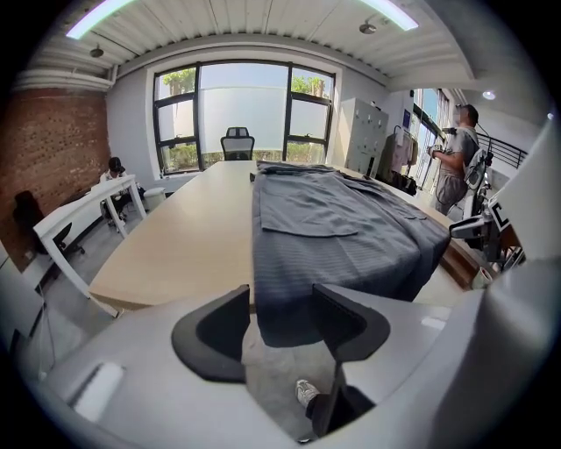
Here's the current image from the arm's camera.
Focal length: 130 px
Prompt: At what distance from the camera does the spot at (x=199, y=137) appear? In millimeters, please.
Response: 2021 mm

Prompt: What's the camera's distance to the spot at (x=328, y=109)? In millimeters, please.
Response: 2095 mm

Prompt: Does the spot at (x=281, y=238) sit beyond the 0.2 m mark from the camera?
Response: No

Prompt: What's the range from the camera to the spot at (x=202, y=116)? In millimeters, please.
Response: 1854 mm

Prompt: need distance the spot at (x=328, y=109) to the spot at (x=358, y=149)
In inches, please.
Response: 43.2 in

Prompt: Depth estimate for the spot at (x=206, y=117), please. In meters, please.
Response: 1.902 m

